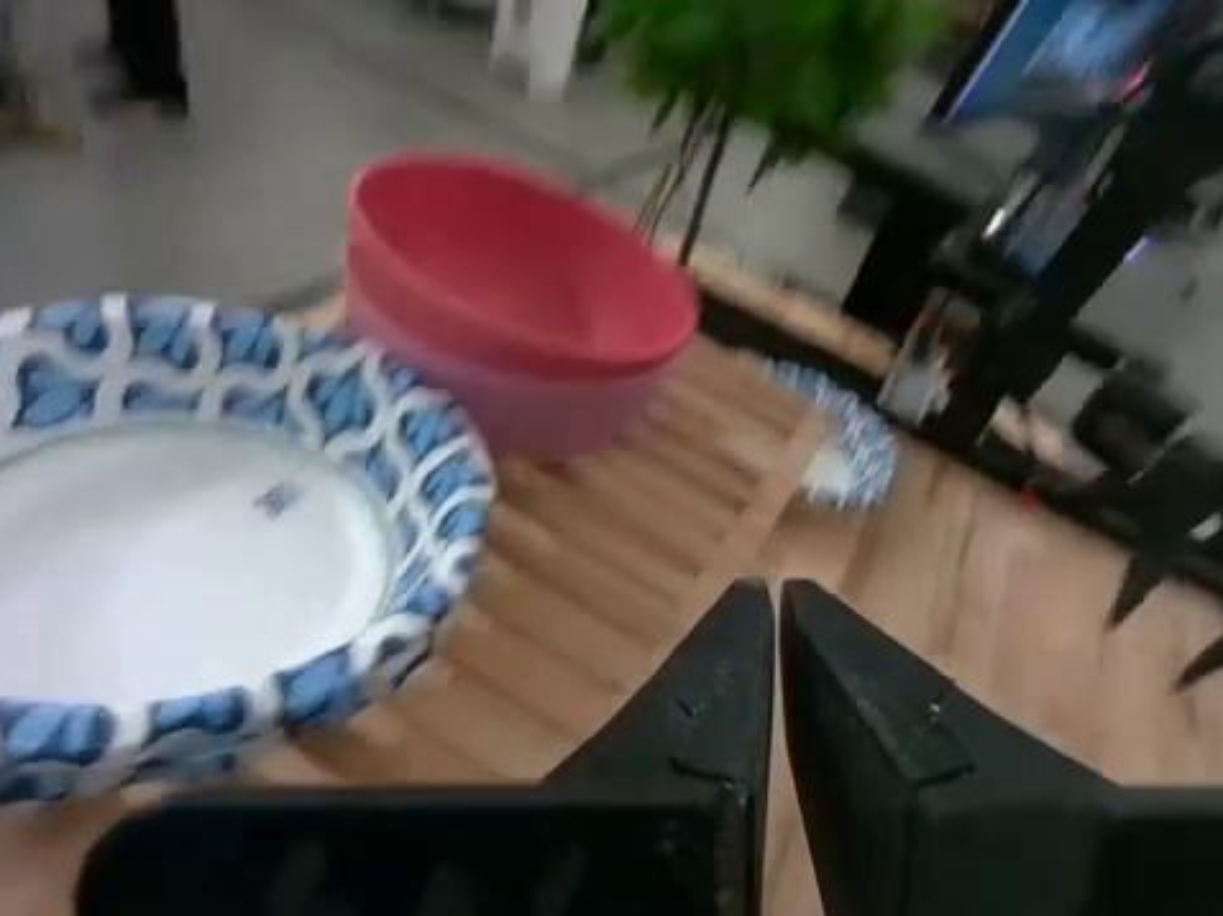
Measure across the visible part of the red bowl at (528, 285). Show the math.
True size ≈ 14.7 cm
Opposite edges: (361, 169), (643, 403)
Apparent size = sqrt((643 - 361)^2 + (403 - 169)^2) = 366 px
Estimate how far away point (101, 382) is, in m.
0.287
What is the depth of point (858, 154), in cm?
115.7
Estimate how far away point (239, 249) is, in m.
2.134
